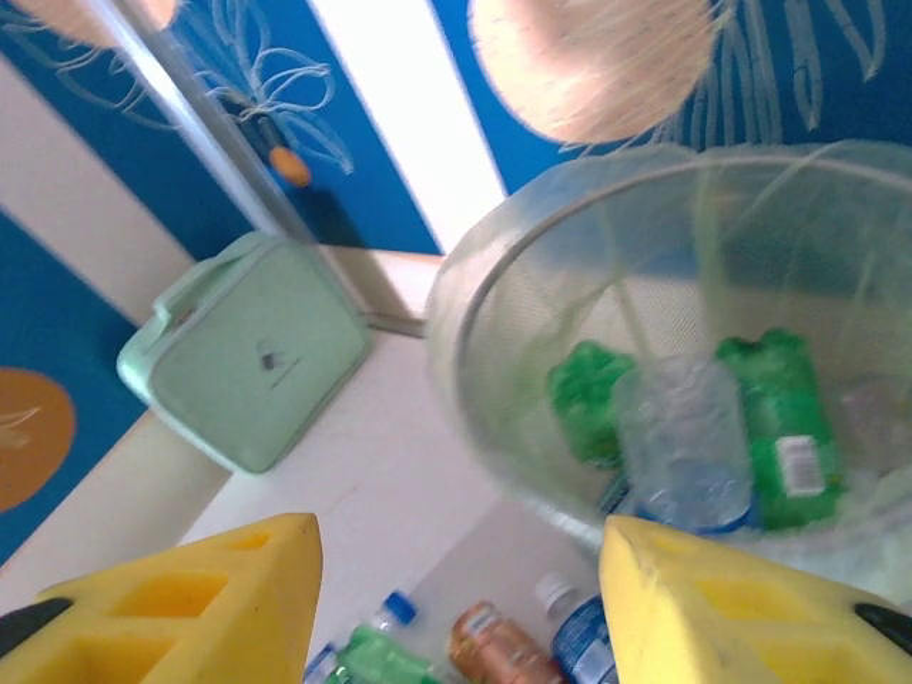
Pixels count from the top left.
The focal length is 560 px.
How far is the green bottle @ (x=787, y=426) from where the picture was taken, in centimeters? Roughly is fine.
32
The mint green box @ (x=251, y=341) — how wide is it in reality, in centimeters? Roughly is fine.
25
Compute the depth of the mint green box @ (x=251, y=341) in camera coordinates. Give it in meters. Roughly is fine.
0.67
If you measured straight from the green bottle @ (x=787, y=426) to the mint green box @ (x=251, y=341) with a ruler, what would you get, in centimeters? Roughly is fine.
56
